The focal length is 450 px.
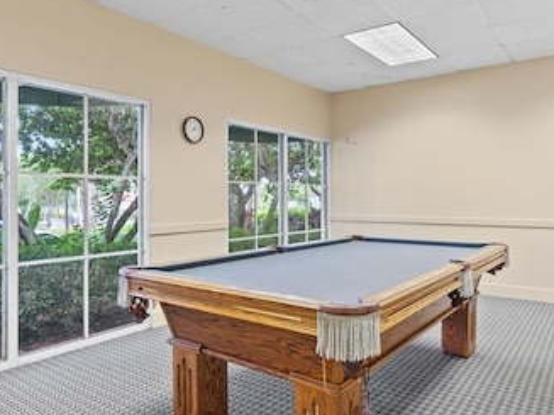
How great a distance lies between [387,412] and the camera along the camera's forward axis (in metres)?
2.51

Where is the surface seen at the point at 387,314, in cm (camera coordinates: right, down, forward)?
(43, 41, 173)

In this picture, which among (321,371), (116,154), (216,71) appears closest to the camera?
(321,371)

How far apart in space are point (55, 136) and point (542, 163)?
4913mm

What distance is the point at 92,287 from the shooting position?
380 centimetres

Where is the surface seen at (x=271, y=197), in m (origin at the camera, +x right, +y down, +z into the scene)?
(-0.06, -0.13, 5.74)

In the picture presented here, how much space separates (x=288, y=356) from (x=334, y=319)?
0.43 meters

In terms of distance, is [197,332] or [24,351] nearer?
[197,332]

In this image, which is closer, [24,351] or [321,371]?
[321,371]

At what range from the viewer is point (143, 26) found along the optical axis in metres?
4.00

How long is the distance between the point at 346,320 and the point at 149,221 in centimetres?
287

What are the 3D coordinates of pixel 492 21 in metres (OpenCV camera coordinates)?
(1.89, -1.64, 3.83)

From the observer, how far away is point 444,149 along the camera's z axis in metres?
5.56

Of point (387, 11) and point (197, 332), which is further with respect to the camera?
point (387, 11)

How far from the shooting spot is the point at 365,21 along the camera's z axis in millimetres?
3868

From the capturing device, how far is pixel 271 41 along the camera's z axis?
4.39m

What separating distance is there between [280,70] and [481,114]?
248cm

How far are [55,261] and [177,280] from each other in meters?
1.96

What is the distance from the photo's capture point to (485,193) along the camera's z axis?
208 inches

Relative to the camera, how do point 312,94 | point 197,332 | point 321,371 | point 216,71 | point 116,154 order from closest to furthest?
point 321,371
point 197,332
point 116,154
point 216,71
point 312,94

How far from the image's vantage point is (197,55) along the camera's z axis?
4496mm

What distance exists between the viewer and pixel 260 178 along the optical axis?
5.51 metres

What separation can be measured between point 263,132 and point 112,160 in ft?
6.91
